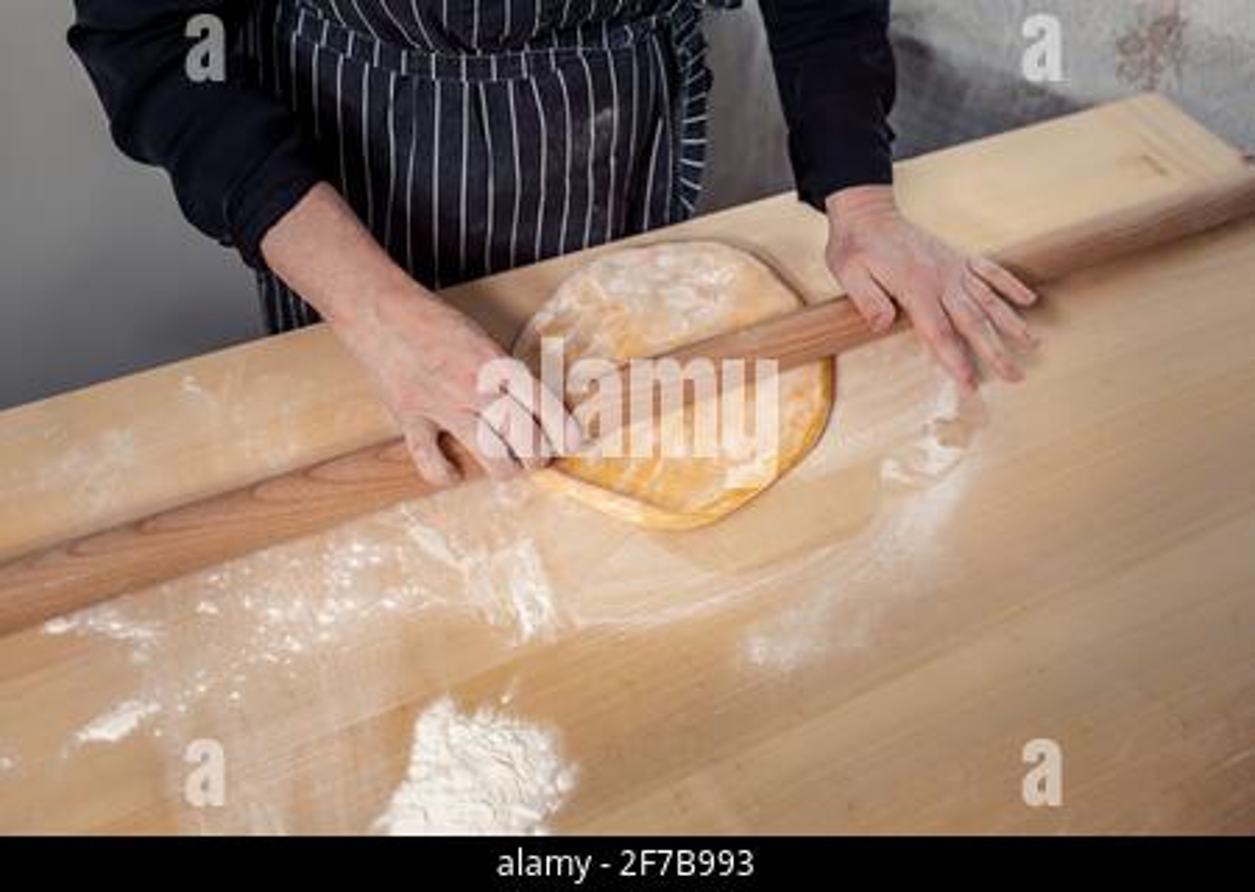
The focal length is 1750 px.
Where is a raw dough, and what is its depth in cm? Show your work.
Position in the image: (656, 327)
Opposite edges: (651, 246), (704, 525)
Size in pixels = sqrt((704 - 651)^2 + (525 - 246)^2) = 284 px
True size: about 23.4 cm
Depth = focal length * true size / size in pixels = 1750 * 23.4 / 284 = 144.2 cm
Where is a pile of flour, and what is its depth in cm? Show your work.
Position in the image: (478, 776)
Opposite edges: (394, 793), (573, 767)
Size in pixels = sqrt((573 - 394)^2 + (793 - 767)^2) = 181 px
True size: about 12.2 cm
Depth = focal length * true size / size in pixels = 1750 * 12.2 / 181 = 118.0 cm
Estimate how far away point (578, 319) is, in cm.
143.4
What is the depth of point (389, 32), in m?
1.412
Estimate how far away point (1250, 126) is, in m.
1.779
